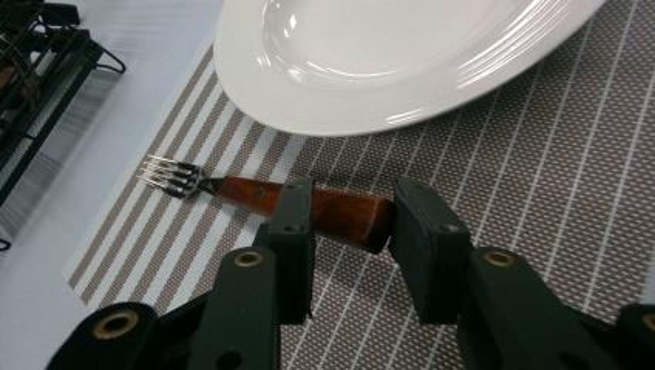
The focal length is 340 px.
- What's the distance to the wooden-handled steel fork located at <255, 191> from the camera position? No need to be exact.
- 17 centimetres
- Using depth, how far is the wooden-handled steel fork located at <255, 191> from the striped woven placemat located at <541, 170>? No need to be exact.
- 13 centimetres
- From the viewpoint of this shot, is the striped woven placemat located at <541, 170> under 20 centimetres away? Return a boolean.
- True
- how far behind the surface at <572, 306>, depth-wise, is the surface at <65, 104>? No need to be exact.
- 18 centimetres
